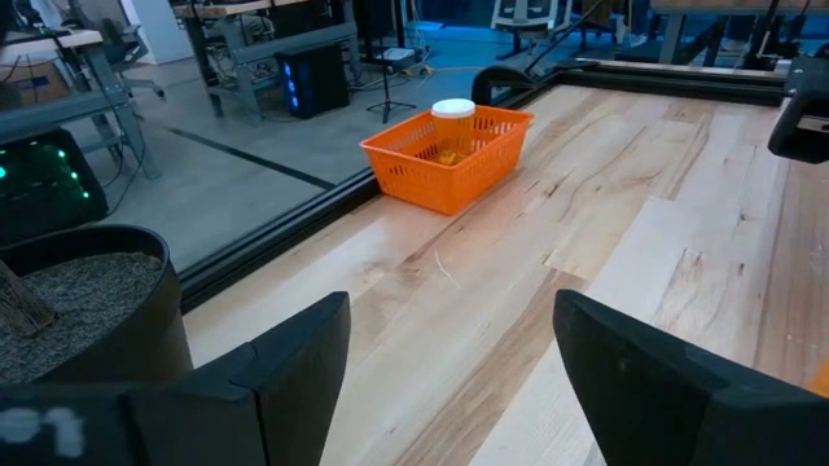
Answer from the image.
approach-axis distance from fingertips to the white cap at (454, 109) (cm) ... 34.9
fingers to the basket at (438, 187) forward along the approach axis (cm) ... 27.0
